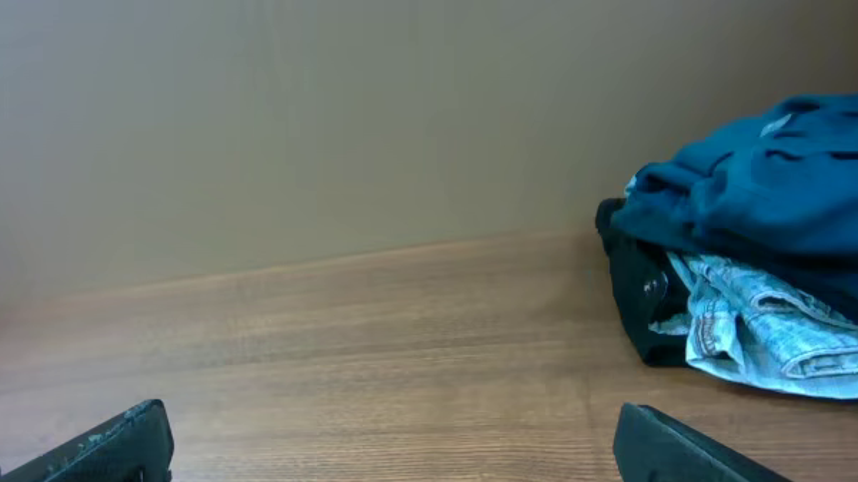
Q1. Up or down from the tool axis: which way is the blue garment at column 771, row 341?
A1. Down.

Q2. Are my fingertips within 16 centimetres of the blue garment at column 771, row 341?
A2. Nope.

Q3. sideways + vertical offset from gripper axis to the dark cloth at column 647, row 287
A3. Right: 7.8 inches, down: 4.4 inches.

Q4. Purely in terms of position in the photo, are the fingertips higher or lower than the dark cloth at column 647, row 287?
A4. Lower.

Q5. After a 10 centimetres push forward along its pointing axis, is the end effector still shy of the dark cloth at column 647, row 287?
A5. Yep.

